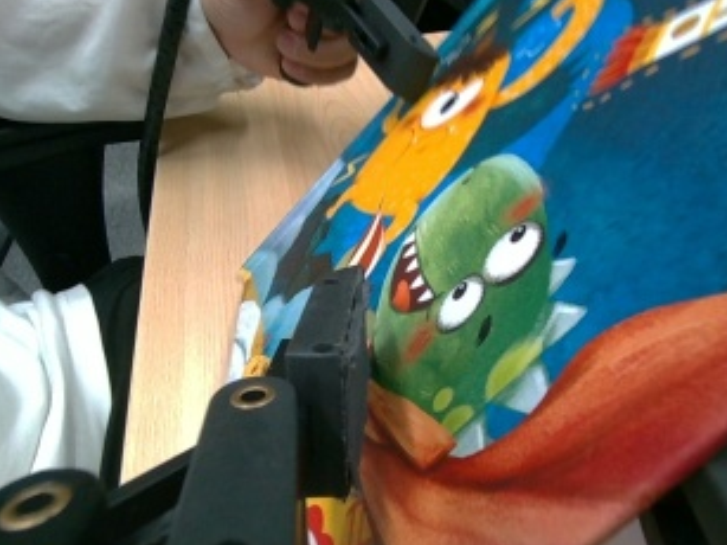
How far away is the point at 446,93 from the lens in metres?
0.179

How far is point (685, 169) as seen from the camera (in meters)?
0.069

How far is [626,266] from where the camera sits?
6.9cm

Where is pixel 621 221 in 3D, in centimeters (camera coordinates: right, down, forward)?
(3.8, -0.8, 7.3)

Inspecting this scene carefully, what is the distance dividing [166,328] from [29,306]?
16.0cm

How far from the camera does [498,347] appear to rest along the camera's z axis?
0.081m

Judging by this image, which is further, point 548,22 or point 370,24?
point 370,24

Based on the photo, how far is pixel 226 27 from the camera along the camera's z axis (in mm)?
294

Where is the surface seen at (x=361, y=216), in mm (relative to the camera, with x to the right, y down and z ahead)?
(0, -19, 180)

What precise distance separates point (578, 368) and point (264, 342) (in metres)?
0.149

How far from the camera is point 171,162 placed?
0.358 metres

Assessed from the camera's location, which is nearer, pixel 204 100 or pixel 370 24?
pixel 370 24

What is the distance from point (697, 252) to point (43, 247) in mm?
503

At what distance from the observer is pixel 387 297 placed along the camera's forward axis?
12.6 centimetres

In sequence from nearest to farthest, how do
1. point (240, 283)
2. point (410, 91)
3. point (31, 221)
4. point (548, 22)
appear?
point (548, 22)
point (410, 91)
point (240, 283)
point (31, 221)

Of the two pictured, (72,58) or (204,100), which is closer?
(72,58)

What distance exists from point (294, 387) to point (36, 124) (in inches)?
15.27

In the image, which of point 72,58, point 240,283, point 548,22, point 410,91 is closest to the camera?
point 548,22

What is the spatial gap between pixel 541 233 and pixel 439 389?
3.2 centimetres

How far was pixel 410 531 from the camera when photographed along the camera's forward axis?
2.99 inches

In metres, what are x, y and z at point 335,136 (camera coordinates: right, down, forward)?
(-0.019, -0.097, 0.372)

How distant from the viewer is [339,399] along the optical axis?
7.5 centimetres

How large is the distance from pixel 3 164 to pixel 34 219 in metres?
0.062
